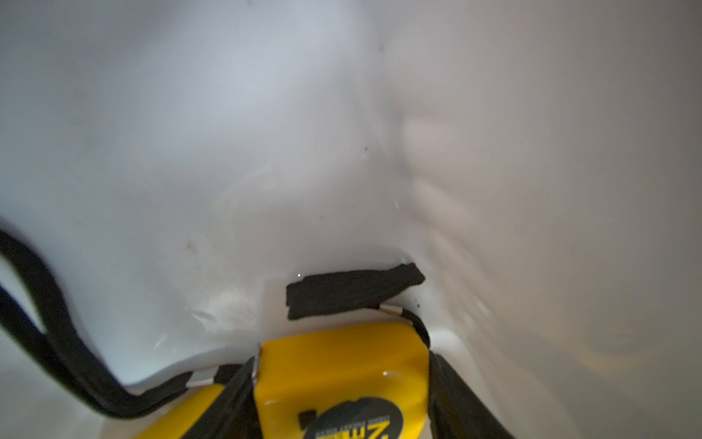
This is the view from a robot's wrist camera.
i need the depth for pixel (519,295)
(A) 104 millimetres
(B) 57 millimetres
(A)
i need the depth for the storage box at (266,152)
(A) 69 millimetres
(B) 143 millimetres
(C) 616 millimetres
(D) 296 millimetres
(A)
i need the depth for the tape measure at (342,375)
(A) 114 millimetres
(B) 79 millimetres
(B)
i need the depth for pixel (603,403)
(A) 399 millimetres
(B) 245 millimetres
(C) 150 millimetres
(C)
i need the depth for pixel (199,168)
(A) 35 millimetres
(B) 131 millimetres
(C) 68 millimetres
(C)
